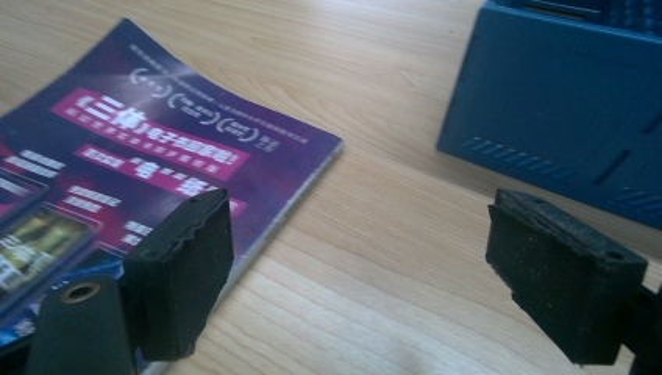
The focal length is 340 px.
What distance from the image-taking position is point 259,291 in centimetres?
15.8

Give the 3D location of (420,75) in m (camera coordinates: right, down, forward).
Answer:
(0.072, -0.089, 0.266)

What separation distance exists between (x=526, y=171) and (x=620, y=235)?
0.178ft

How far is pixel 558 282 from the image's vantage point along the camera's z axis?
0.067 m

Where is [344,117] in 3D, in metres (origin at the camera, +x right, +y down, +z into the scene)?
(0.010, -0.049, 0.236)

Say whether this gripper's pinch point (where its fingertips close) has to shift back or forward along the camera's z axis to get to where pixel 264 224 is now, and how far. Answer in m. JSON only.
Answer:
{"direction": "forward", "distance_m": 0.059}

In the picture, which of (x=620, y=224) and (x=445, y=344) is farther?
(x=620, y=224)

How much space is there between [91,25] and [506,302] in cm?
42.1

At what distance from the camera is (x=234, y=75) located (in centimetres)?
27.1

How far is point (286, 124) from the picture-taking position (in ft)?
0.715

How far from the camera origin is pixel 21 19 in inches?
13.54

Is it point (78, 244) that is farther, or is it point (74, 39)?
point (74, 39)

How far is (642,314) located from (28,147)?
27.5 cm

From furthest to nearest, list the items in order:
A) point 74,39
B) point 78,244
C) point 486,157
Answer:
1. point 74,39
2. point 486,157
3. point 78,244

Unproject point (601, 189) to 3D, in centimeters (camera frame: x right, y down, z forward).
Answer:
(14.3, 0.1, 17.6)

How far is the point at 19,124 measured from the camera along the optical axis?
20.4 centimetres

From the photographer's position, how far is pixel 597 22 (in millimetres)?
318

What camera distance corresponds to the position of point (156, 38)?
31.3 cm

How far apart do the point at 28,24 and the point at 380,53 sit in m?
0.350

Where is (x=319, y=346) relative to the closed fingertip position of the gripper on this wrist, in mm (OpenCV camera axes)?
(-13, 58, 30)

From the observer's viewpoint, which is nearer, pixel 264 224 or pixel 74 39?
pixel 264 224

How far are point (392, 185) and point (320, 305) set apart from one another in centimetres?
8.1

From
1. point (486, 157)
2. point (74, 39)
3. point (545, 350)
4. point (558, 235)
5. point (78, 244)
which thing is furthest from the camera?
point (74, 39)

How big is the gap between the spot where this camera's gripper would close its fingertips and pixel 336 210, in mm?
75

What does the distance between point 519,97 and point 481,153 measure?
1.62 inches

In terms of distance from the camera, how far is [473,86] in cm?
17.4

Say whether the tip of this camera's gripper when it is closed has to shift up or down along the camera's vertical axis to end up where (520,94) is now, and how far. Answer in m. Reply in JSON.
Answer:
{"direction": "up", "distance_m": 0.054}
